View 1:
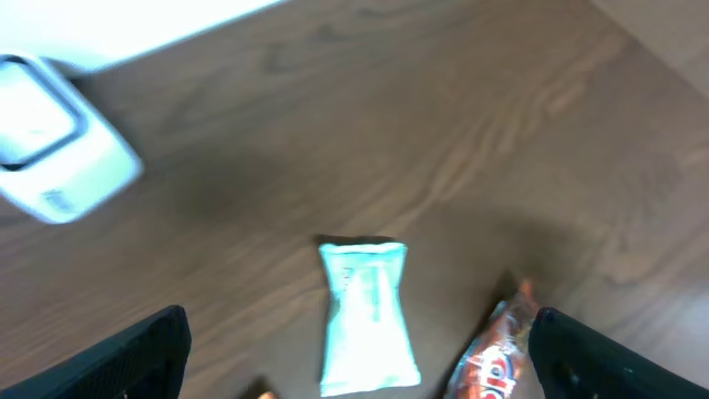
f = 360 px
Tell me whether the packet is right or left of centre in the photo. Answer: right
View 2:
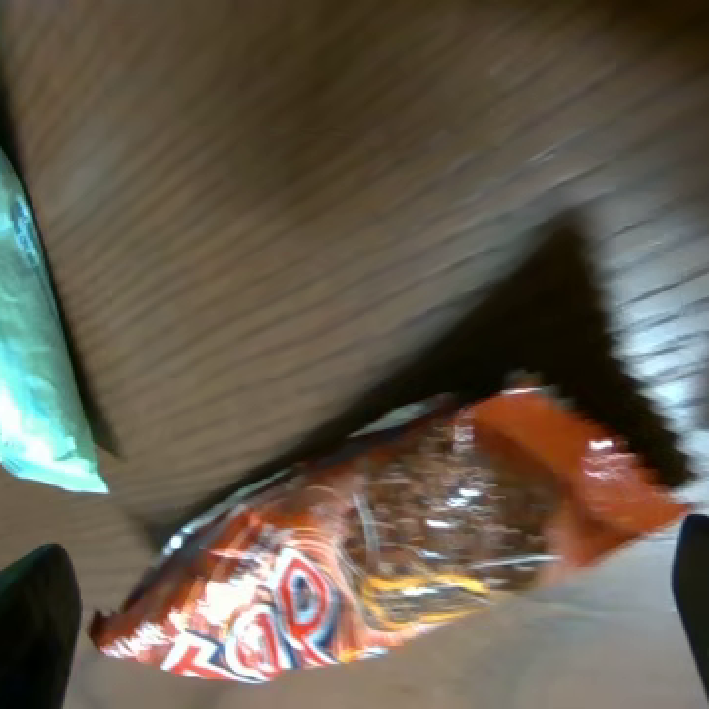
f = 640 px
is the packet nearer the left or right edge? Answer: right
